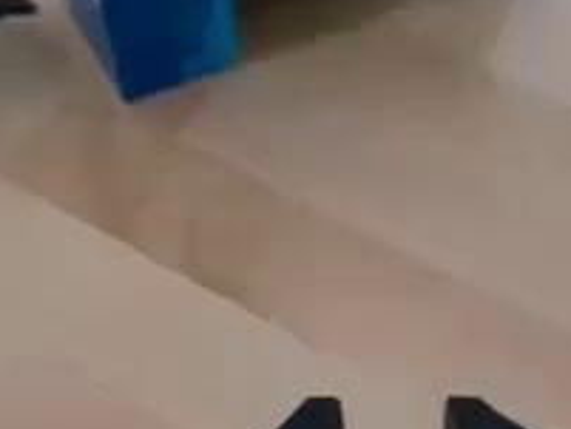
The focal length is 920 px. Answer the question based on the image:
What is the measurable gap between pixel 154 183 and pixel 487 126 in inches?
5.00

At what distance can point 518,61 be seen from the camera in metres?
0.37

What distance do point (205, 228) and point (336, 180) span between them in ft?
0.17

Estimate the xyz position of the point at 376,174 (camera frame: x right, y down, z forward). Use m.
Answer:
(0.034, -0.014, 0.337)

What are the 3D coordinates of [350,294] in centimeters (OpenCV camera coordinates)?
(2.2, 2.7, 30.7)

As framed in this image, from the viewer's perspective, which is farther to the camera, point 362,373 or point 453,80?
point 453,80

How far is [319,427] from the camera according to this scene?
93 millimetres

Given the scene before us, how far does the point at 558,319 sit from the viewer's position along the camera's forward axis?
0.981 feet

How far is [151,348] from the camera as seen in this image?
29.6 cm

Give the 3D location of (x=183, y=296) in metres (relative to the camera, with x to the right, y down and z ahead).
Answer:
(-0.034, 0.028, 0.308)

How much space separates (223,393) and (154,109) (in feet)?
0.41

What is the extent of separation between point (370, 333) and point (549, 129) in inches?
4.49

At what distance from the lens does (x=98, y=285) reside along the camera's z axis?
12.25 inches

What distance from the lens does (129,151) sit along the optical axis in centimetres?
34.6

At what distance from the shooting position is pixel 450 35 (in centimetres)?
38.1

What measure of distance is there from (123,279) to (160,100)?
83 mm

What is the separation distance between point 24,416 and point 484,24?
0.24 m

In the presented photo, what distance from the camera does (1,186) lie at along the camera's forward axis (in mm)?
338

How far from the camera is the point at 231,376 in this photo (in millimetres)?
290
